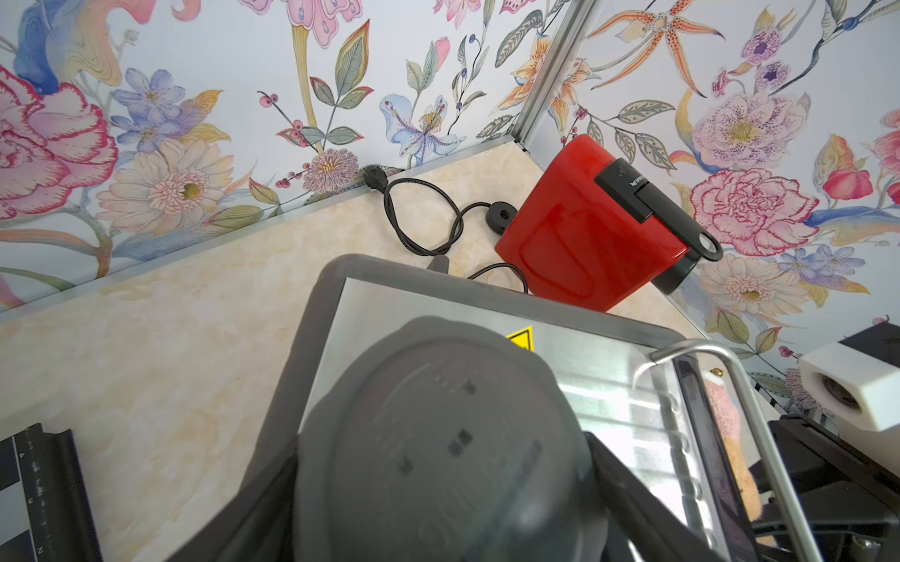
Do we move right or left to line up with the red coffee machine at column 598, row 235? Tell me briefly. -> Pretty sure it's right.
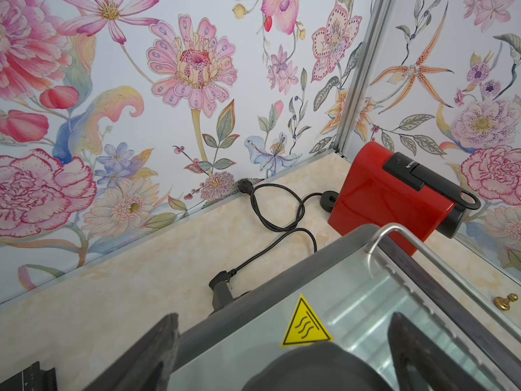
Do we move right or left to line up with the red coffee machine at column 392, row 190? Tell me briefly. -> Pretty sure it's right.
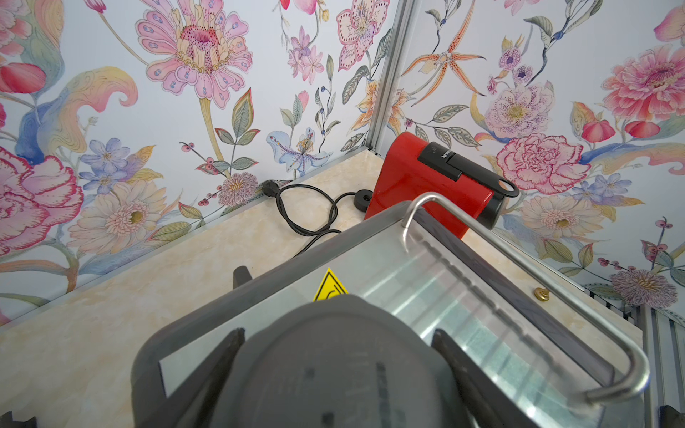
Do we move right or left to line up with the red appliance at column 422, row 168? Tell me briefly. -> Pretty sure it's right.
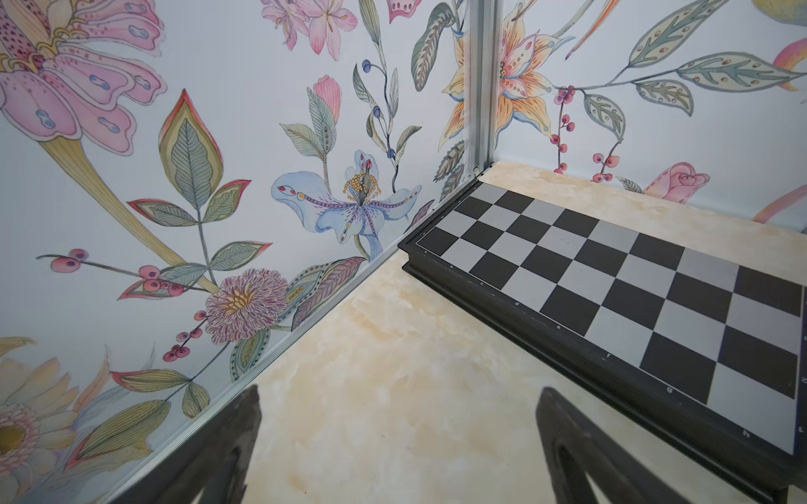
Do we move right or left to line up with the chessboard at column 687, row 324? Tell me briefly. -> Pretty sure it's right.
